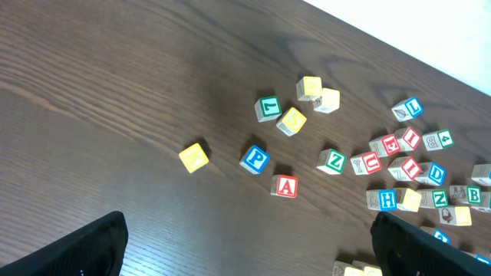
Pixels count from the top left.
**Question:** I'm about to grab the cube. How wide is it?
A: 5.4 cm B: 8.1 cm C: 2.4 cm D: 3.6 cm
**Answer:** D

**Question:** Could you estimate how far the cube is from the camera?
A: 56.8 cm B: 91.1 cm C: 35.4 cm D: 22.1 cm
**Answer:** C

